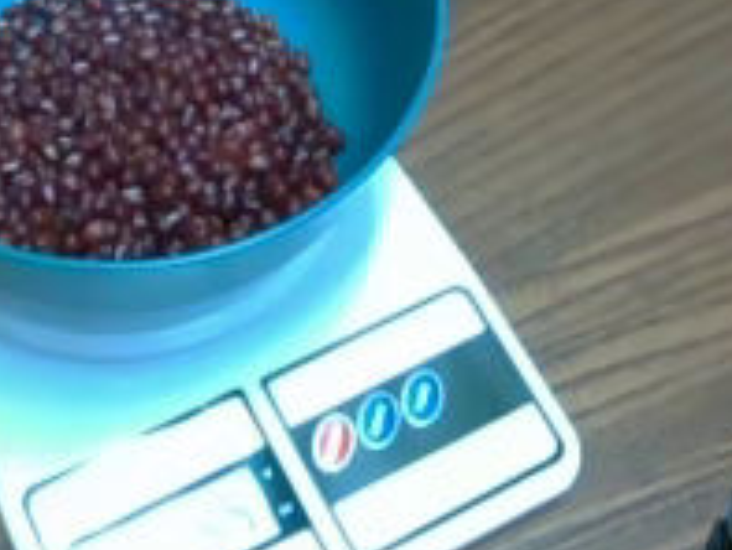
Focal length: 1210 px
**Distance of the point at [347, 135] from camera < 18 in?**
Yes.

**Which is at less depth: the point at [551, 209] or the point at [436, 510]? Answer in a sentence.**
Looking at the point at [551, 209] and the point at [436, 510], the camera sits closer to the point at [436, 510].

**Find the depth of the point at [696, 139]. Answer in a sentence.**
The point at [696, 139] lies at roughly 16.9 in from the camera.

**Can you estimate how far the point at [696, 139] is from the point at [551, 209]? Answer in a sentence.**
The point at [551, 209] and the point at [696, 139] sit about 2.4 in from each other.

